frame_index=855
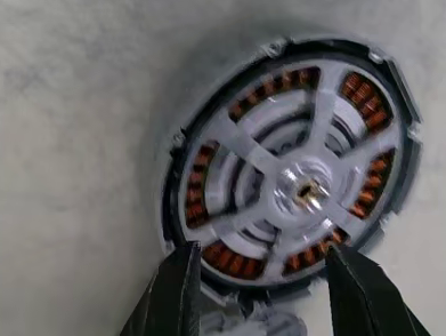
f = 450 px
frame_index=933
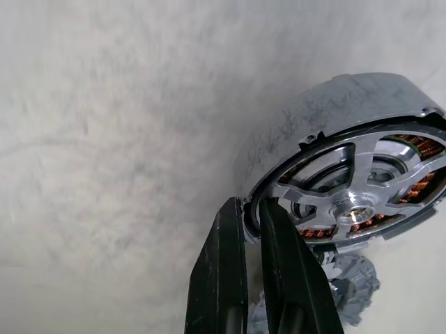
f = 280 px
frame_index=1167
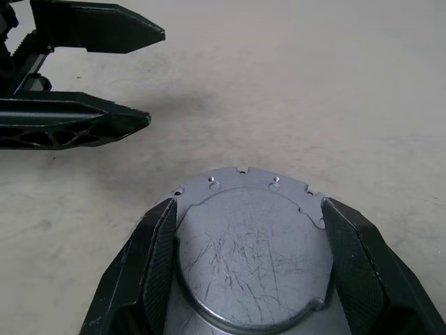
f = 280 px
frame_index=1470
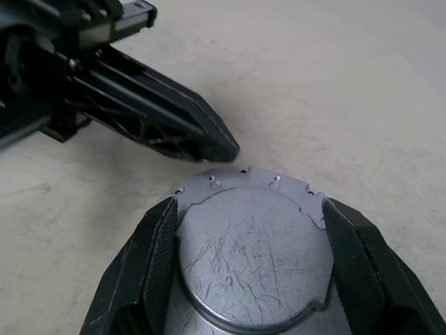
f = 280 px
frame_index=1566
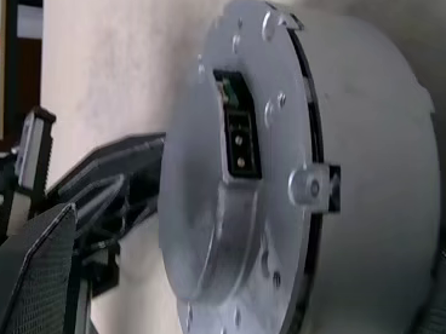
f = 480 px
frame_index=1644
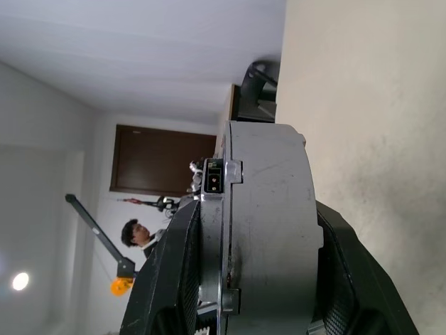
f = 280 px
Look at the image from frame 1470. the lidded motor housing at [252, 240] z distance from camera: 9.7 cm
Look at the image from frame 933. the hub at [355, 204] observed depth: 9.4 cm
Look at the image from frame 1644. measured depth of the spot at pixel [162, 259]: 6.6 cm
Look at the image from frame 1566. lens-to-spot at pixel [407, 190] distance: 8.3 cm
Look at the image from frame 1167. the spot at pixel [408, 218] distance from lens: 13.2 cm
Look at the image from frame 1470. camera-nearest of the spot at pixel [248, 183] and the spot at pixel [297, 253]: the spot at pixel [297, 253]
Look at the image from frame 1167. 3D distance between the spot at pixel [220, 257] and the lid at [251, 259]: 1.1 cm
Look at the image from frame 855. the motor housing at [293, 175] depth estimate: 11.1 cm
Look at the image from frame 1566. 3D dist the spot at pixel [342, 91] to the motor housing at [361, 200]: 1.8 cm
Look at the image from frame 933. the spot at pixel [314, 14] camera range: 14.7 cm
